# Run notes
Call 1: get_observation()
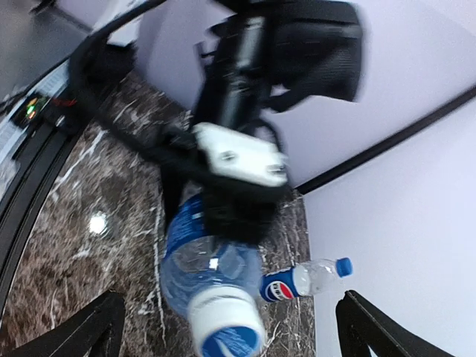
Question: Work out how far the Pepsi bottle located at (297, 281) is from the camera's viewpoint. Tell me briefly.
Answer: Close to 39.3 cm.

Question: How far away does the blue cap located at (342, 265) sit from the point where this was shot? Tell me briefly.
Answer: 35.9 cm from the camera.

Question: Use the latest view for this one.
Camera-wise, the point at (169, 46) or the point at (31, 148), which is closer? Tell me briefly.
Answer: the point at (31, 148)

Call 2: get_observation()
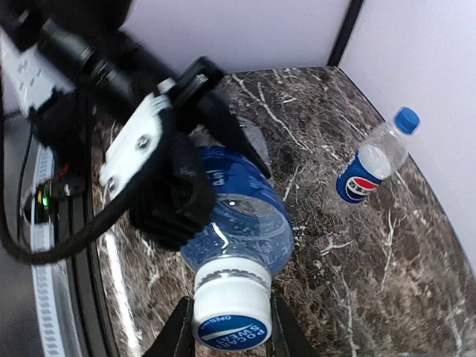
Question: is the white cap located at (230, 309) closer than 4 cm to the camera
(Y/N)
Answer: N.

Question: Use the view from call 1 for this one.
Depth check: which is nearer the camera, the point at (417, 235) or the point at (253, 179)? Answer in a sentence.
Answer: The point at (253, 179) is closer.

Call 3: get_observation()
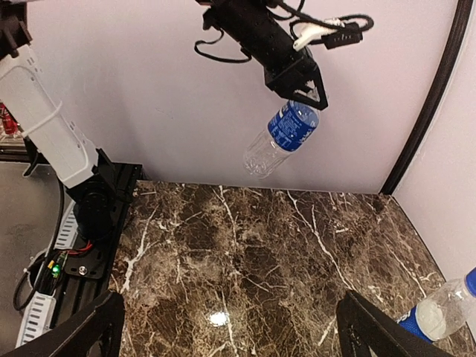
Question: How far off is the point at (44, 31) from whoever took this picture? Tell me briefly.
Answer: Close to 36.3 cm.

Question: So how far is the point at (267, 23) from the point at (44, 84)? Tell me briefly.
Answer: Looks like 27.9 cm.

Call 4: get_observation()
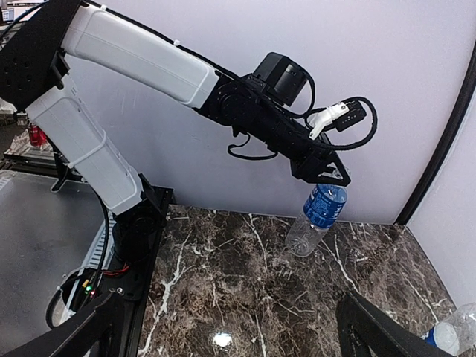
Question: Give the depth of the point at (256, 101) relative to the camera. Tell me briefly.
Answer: Around 30.2 cm.

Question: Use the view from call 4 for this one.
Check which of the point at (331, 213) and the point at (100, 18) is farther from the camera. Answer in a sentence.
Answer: That would be the point at (331, 213).

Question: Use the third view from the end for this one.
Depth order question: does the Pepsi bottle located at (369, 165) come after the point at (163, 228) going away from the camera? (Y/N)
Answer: Y.

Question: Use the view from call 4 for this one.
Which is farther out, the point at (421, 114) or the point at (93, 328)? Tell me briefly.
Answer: Farther: the point at (421, 114)

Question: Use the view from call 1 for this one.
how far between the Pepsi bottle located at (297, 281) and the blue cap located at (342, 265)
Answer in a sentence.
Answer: They're about 8.1 cm apart.

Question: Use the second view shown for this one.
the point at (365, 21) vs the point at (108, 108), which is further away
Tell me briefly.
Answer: The point at (365, 21).

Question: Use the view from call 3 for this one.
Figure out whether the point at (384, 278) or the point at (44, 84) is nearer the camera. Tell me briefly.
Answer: Looks like the point at (44, 84).

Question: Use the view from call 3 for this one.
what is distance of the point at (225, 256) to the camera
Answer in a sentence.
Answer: I'd estimate 42.9 cm.

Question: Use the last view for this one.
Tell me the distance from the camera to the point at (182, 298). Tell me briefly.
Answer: Maybe 38.6 cm.

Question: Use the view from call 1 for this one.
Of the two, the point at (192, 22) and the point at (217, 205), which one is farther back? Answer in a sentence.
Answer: The farther one is the point at (192, 22).

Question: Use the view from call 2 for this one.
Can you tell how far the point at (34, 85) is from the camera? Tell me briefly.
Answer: 27.9 cm.

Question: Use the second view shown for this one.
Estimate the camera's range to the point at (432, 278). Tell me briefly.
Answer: Maybe 36.2 cm.

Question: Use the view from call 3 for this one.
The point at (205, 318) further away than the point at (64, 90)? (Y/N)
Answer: N.

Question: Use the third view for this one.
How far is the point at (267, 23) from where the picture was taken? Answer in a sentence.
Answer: I'd say 26.3 cm.

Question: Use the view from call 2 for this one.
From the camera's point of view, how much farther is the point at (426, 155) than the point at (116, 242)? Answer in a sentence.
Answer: It's 13.0 cm deeper.

